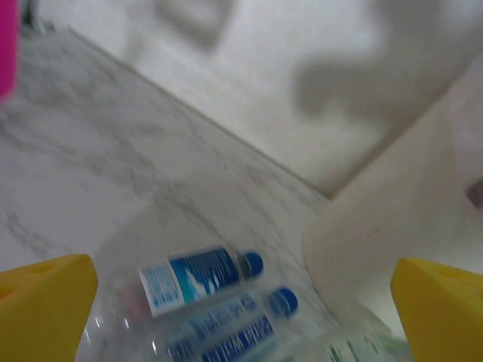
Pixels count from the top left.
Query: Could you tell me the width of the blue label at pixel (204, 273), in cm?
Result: 3.8 centimetres
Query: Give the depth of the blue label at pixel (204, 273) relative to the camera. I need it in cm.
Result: Close to 26.3 centimetres.
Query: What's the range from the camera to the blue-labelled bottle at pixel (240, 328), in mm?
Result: Roughly 246 millimetres from the viewpoint.
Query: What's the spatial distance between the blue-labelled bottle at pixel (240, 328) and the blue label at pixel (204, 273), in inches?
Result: I get 2.2 inches.
